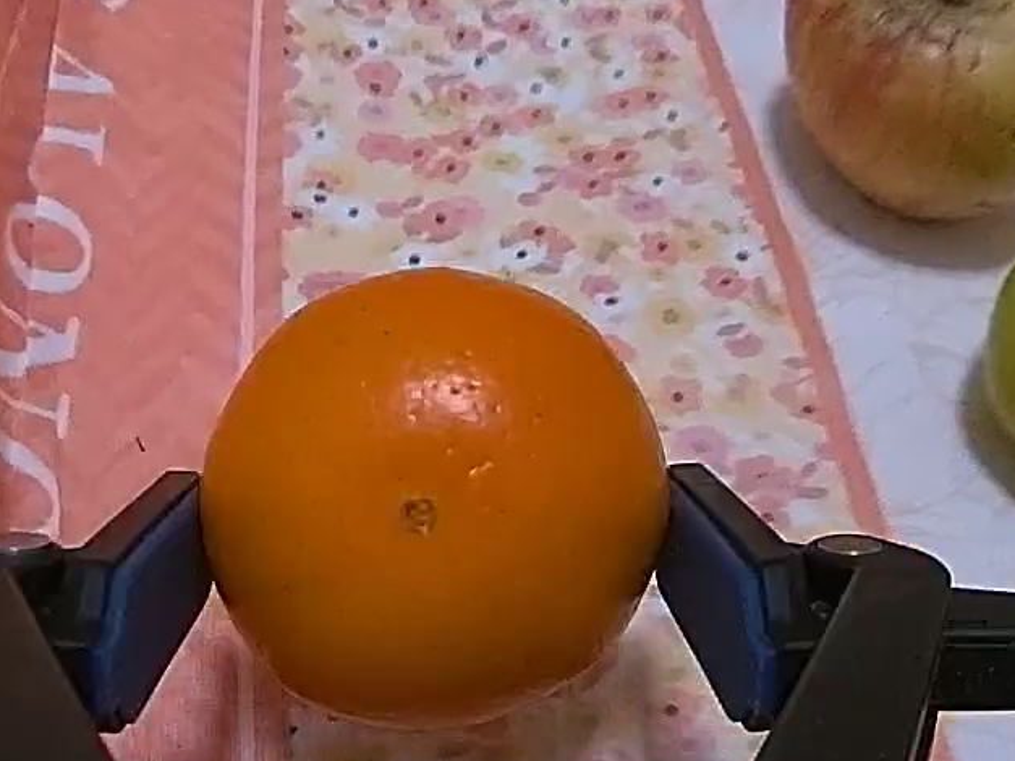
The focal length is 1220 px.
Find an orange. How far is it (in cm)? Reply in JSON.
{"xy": [433, 468], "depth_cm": 12.7}
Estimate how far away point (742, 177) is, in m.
0.269
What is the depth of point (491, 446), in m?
0.128
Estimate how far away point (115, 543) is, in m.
0.119
